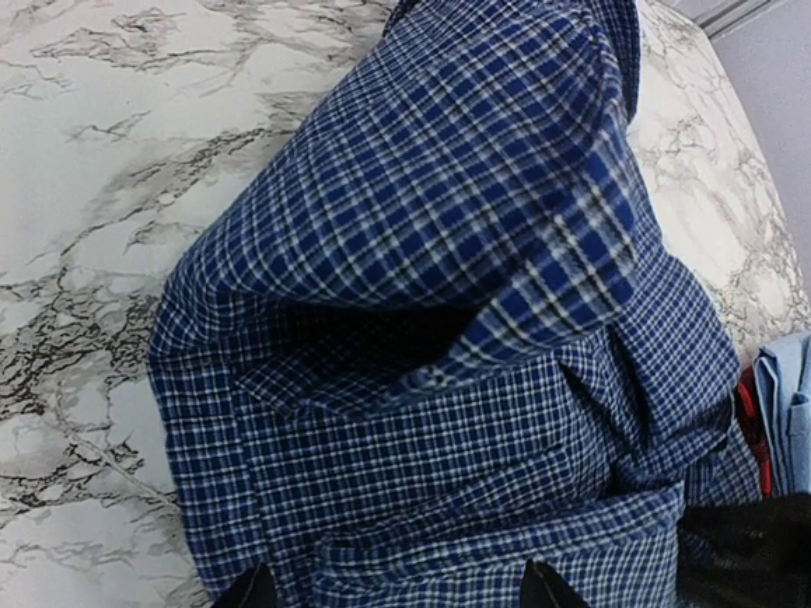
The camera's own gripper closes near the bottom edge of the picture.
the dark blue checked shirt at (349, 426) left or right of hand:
left
